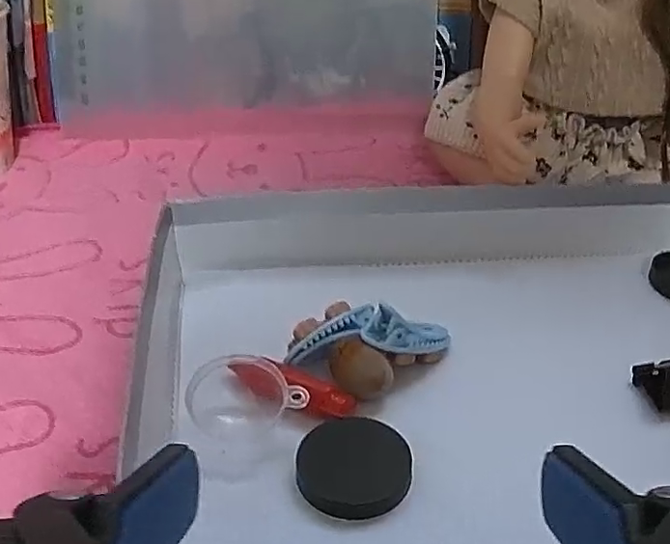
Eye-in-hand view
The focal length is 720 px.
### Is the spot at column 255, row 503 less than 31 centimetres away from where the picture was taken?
Yes.

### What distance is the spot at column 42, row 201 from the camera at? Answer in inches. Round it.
Its depth is about 14 inches.

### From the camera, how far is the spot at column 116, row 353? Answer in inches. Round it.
Roughly 10 inches.

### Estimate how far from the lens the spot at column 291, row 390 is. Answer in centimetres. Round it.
It's about 22 centimetres away.

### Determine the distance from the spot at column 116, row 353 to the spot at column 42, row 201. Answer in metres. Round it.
That's roughly 0.14 metres.

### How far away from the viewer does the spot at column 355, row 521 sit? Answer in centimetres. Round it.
It's about 19 centimetres away.

